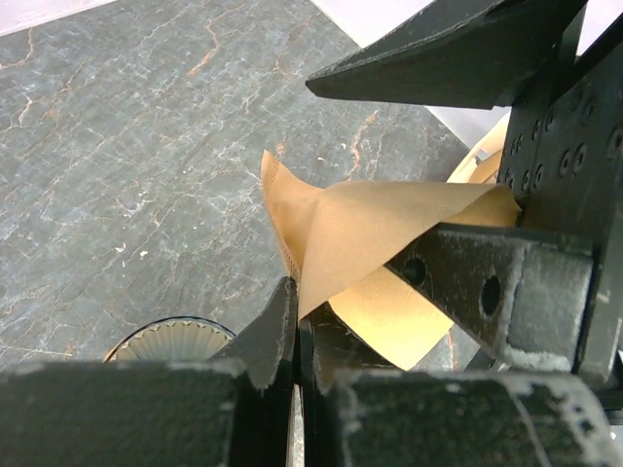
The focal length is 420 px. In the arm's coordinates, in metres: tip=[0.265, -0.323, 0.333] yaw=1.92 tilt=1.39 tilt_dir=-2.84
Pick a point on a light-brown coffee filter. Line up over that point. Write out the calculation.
Light-brown coffee filter: at (353, 229)
Going straight down, the gripper lands at: (299, 286)
Gap right in the picture ~ 0.009 m
Gap up in the picture ~ 0.007 m
Picture right, in the arm's axes = (cos(yaw), sin(yaw)) = (cos(1.92), sin(1.92)) = (-0.342, 0.940)
Picture up, in the arm's axes = (-sin(yaw), cos(yaw)) = (-0.940, -0.342)
Move = gap right * picture right + gap up * picture up = 0.009 * (-0.342, 0.940) + 0.007 * (-0.940, -0.342) = (-0.010, 0.006) m
Goal = tip + move = (0.265, -0.323) + (-0.010, 0.006) = (0.255, -0.317) m
Distance to move = sqrt((-0.010)**2 + 0.006**2) = 0.012 m
Lined up before moving (within 0.02 m)? 0.012 < 0.02, so yes
